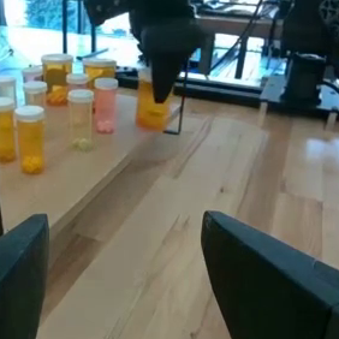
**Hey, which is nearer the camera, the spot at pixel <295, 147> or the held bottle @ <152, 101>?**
the held bottle @ <152, 101>

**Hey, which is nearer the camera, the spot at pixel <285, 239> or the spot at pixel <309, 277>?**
the spot at pixel <309, 277>

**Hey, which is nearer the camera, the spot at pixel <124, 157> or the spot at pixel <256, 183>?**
the spot at pixel <124, 157>

